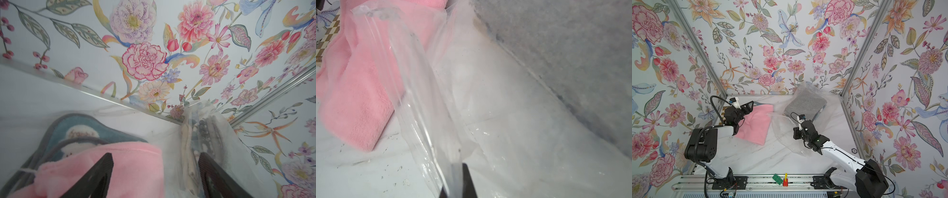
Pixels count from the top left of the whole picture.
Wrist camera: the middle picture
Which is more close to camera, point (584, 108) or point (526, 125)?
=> Point (584, 108)
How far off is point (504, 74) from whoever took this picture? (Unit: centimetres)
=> 26.2cm
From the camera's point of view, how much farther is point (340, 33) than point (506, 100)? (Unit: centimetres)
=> 4.8cm
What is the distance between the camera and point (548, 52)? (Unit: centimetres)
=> 15.2cm
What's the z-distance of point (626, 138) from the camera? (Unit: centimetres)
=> 13.8cm
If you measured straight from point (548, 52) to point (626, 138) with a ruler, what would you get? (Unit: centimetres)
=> 8.3cm
